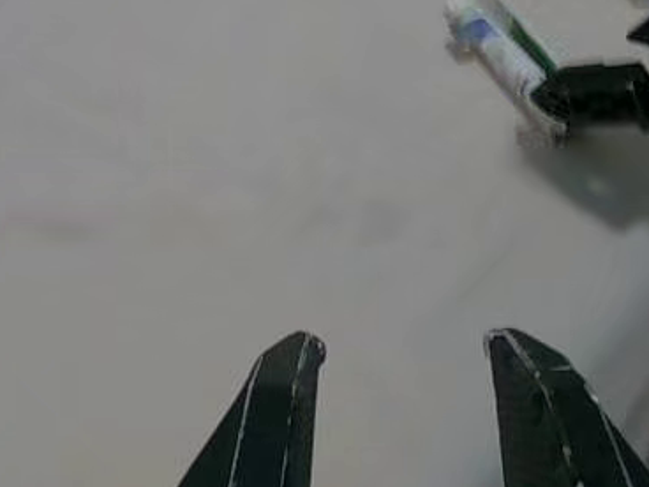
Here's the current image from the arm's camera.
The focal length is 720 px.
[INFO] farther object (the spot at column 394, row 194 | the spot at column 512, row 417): the spot at column 394, row 194
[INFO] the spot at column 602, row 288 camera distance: 306 millimeters
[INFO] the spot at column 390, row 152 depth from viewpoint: 377 millimeters
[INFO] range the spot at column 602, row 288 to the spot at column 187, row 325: 180 millimeters
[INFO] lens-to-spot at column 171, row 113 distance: 427 millimeters
